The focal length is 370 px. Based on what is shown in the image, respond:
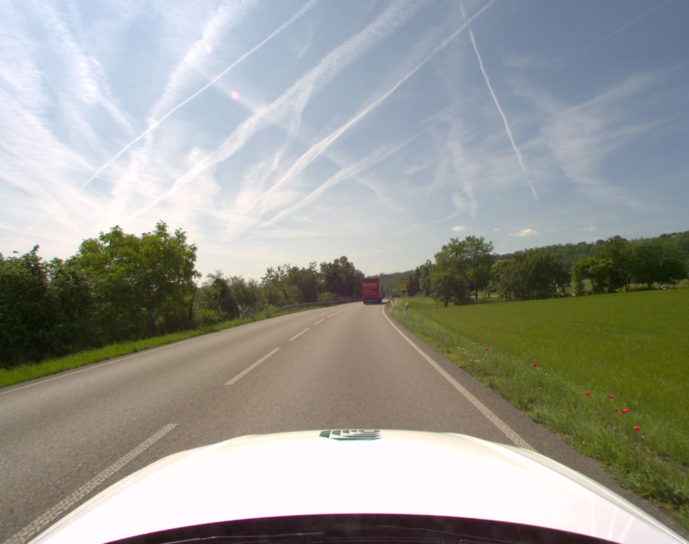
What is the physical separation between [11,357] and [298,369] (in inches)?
345

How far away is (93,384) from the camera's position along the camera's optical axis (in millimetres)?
6514

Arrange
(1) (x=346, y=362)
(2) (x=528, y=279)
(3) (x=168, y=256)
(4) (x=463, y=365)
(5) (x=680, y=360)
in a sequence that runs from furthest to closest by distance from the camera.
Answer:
(2) (x=528, y=279) → (3) (x=168, y=256) → (5) (x=680, y=360) → (1) (x=346, y=362) → (4) (x=463, y=365)

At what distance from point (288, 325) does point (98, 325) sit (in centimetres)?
783

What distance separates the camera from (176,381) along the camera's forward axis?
656 centimetres

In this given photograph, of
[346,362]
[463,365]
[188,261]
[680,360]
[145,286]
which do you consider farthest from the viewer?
[188,261]

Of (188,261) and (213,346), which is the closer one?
(213,346)

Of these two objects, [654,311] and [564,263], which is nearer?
[654,311]

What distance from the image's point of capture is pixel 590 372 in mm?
10947

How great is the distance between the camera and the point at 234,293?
31.3 metres

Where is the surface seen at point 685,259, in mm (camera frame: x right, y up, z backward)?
(57372, 1989, -62543)

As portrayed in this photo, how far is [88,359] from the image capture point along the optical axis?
891 centimetres

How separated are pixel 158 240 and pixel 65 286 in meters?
5.35

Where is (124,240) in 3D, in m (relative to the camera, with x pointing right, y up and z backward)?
(-10.34, 1.42, -17.42)

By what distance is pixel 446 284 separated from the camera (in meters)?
70.0

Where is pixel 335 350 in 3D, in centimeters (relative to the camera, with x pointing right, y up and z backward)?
(-25, -204, -964)

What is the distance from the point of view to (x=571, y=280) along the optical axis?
2615 inches

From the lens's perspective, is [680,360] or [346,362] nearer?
[346,362]

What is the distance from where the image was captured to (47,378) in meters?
7.20

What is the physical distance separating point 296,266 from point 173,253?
157 ft

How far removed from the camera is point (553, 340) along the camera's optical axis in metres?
16.5

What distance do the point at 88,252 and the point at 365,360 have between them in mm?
16094

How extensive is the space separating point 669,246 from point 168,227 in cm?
8009
